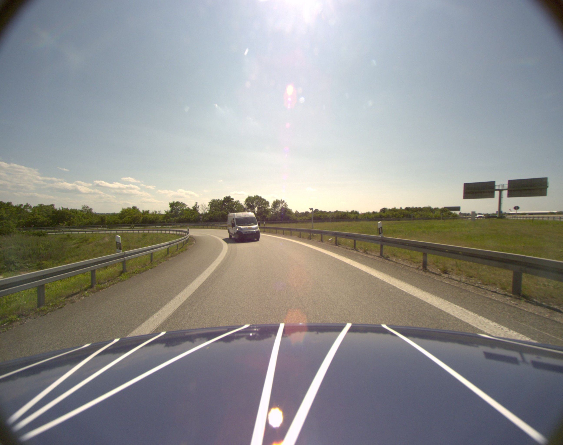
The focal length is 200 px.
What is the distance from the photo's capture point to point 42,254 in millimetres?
32803

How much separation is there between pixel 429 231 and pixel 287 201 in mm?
45725

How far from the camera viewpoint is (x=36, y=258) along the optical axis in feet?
104

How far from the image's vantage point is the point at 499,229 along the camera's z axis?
652 inches

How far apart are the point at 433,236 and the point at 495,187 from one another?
55620 millimetres

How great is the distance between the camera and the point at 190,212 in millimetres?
75894

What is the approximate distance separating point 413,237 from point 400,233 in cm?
235

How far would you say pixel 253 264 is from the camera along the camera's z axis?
795cm

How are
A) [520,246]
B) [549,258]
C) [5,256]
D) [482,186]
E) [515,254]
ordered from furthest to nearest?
[482,186]
[5,256]
[520,246]
[515,254]
[549,258]

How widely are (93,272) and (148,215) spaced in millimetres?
84574

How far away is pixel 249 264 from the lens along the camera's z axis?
7.92m

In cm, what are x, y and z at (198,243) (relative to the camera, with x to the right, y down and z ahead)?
(-768, 168, 1807)

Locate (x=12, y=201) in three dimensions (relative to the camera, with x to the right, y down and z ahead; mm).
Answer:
(-99868, -8437, 73163)

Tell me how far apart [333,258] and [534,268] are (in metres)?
5.51

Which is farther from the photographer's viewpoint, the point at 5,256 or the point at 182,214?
the point at 182,214

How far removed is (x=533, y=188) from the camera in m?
46.3

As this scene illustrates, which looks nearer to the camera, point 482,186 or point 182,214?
point 482,186

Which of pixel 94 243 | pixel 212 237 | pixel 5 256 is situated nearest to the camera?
pixel 212 237

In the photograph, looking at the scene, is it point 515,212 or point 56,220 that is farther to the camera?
point 56,220

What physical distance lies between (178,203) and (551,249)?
278ft

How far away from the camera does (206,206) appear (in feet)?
241

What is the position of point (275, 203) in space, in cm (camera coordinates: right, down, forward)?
(-213, -647, 5980)

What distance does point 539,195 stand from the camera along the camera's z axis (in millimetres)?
45674
